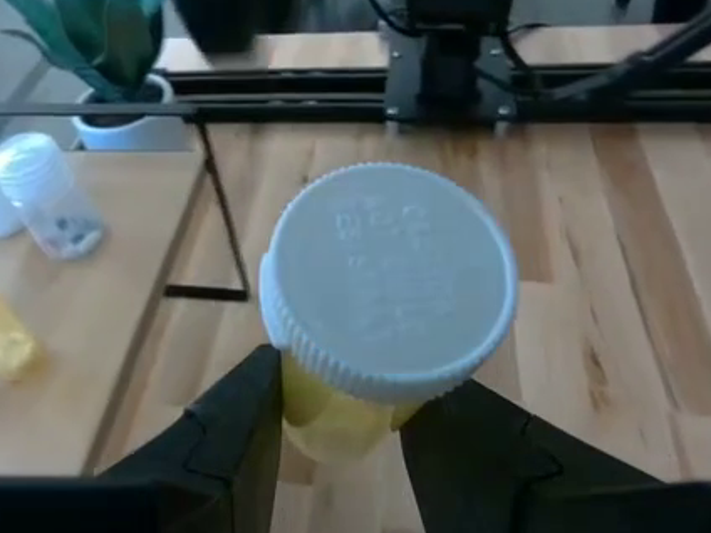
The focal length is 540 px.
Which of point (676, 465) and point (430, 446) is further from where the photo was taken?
point (676, 465)

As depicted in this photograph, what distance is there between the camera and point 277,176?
534 millimetres

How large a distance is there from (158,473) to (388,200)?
0.134 feet

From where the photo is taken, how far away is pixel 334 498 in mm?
337

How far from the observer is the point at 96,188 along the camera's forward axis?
0.306m

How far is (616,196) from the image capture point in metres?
0.495

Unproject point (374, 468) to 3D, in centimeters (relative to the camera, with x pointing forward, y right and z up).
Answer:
(34.9, 1.1, -13.0)

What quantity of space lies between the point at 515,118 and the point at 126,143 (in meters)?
0.371

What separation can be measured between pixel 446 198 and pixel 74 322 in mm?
232

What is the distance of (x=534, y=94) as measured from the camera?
554mm

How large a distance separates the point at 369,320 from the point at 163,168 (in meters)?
0.290

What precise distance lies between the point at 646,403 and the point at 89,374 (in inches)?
13.48

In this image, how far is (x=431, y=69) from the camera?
1.785 ft

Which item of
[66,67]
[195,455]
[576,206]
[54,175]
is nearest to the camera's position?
[195,455]

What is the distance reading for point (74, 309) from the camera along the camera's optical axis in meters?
0.251

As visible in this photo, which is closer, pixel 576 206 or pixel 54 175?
pixel 54 175

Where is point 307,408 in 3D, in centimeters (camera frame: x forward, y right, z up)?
(8.8, -0.8, -2.3)

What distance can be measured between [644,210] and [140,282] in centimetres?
41.7

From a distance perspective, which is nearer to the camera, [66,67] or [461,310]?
[461,310]

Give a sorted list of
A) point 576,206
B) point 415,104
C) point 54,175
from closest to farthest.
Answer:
point 54,175, point 576,206, point 415,104

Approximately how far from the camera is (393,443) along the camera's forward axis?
1.175ft

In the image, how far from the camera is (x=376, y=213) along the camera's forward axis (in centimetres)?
6.6

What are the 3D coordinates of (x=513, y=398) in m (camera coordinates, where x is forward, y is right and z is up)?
(0.378, 0.106, -0.089)
